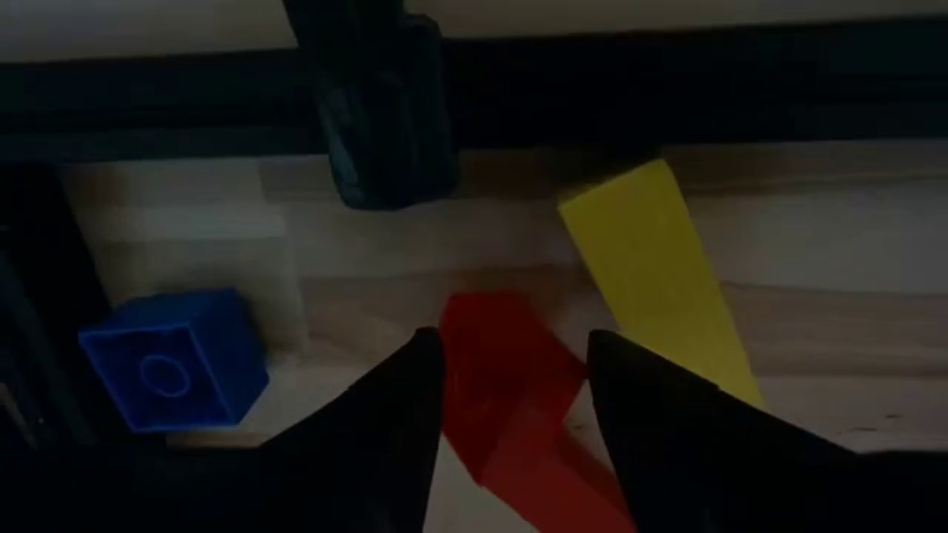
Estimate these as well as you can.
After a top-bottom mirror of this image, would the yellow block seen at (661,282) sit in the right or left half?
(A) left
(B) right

(B) right

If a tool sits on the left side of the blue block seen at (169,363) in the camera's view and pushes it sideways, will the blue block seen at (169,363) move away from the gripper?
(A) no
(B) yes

(A) no

